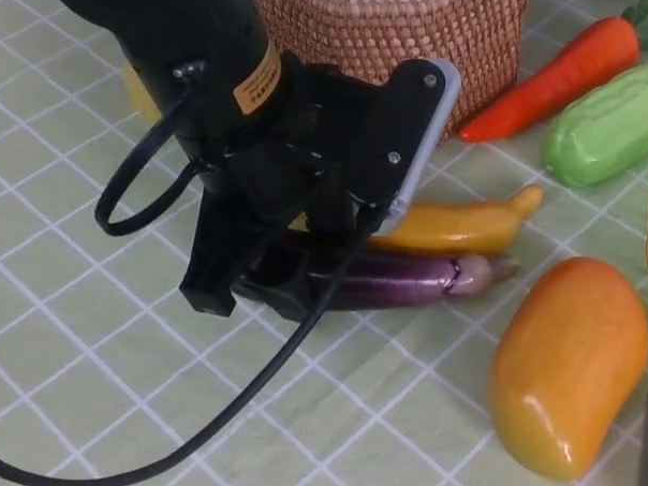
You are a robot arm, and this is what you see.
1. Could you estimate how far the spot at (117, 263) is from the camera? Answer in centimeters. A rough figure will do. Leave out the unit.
58
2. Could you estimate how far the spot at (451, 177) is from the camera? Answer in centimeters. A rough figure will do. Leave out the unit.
61
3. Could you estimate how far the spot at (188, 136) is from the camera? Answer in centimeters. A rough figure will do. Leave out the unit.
42
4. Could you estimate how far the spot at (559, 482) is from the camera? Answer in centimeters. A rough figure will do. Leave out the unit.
47
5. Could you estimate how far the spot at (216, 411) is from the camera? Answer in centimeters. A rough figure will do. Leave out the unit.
51
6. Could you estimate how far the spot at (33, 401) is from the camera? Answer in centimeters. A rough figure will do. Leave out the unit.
52
